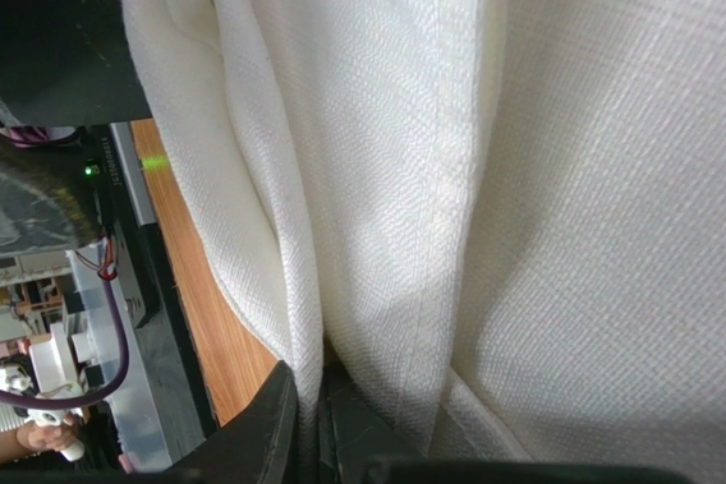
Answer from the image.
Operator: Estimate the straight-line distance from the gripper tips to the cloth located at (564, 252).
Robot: About 8.2 centimetres straight-line.
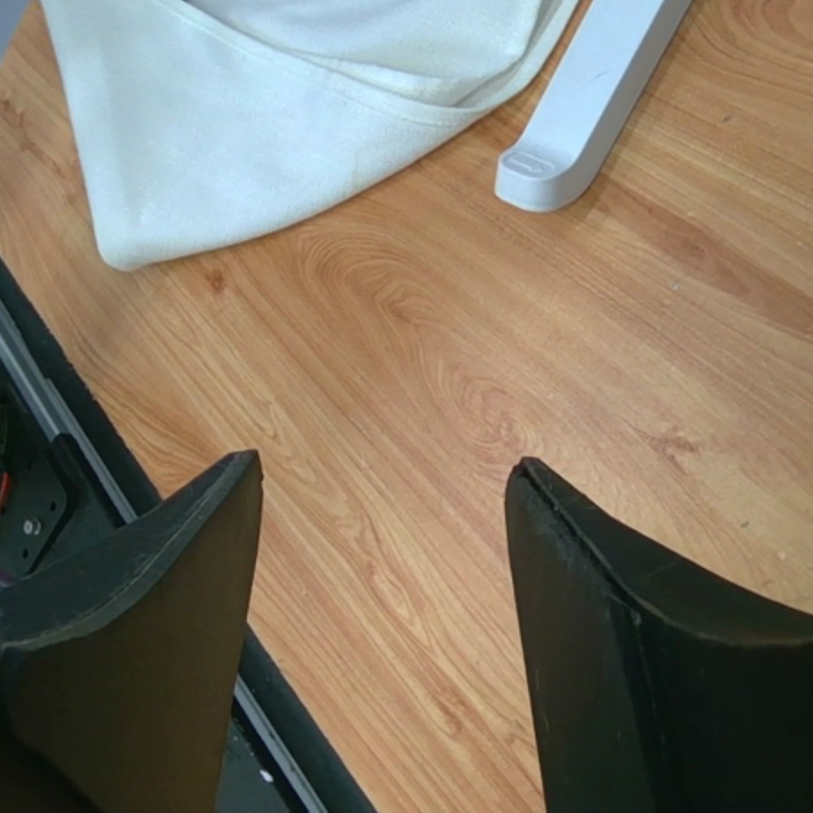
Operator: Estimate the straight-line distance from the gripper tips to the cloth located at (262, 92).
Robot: About 33.4 centimetres straight-line.
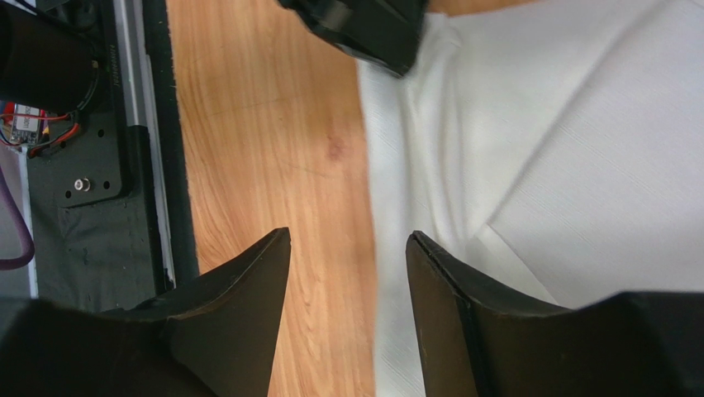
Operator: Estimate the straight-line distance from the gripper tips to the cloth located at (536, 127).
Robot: About 12.2 centimetres straight-line.
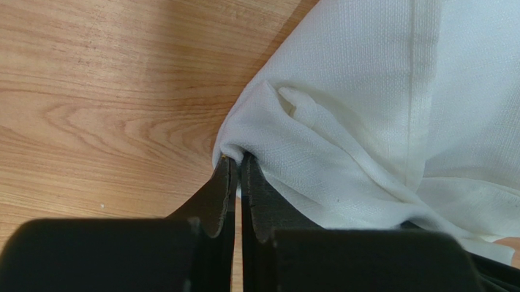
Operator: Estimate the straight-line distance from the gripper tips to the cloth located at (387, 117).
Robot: About 7.4 centimetres straight-line.
